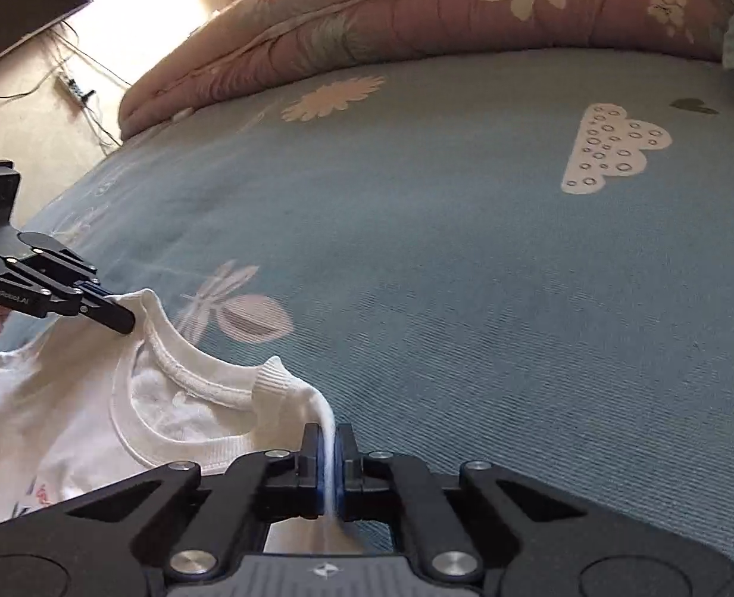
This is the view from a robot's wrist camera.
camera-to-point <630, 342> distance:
6 inches
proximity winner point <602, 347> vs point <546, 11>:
point <602, 347>
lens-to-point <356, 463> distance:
4 inches
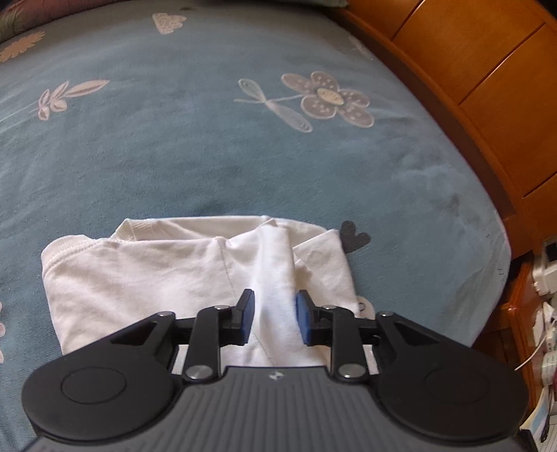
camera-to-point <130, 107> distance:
10 inches
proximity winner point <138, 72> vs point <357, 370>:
point <357, 370>
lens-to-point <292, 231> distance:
9 inches
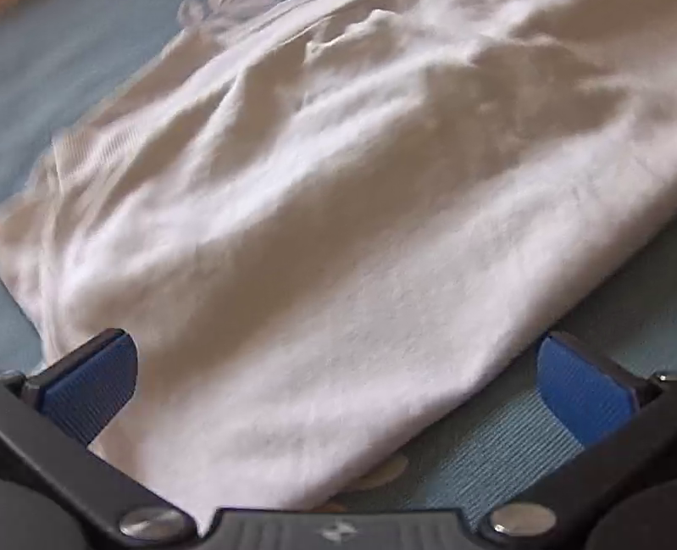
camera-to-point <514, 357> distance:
6 inches
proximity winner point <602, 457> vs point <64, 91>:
point <602, 457>
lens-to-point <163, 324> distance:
8 inches
